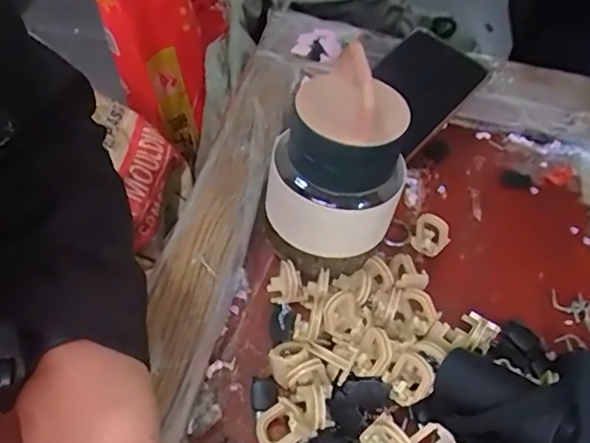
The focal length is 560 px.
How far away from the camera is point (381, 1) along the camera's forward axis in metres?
0.877

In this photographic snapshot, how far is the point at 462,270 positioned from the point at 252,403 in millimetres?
165

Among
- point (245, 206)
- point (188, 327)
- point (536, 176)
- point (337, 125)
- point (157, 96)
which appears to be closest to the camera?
point (337, 125)

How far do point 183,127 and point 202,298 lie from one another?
0.751 meters

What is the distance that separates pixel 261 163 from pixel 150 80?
0.612 meters

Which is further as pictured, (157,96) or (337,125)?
(157,96)

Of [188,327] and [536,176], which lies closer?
[188,327]

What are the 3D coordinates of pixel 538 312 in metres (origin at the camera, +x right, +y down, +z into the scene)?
(0.152, 0.057, 0.347)

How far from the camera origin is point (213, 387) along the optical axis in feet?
0.967

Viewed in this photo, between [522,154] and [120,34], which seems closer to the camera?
[522,154]

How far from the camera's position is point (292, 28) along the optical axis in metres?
0.519

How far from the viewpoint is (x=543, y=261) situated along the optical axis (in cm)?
36.9

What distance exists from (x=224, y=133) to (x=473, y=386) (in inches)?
9.53

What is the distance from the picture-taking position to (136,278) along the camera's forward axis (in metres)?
0.258

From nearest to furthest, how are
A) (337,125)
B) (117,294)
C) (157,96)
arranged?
1. (117,294)
2. (337,125)
3. (157,96)

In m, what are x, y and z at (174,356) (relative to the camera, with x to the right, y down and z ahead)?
(-0.063, 0.070, 0.289)

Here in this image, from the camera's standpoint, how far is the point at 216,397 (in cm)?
29.0

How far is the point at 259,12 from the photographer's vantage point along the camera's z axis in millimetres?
842

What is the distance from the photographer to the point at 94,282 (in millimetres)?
236

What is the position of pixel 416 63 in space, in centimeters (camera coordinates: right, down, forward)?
(11.9, -15.5, 54.7)

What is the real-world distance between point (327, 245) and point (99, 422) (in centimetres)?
15.4

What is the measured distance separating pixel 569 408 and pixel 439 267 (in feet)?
0.431

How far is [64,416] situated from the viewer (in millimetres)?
208
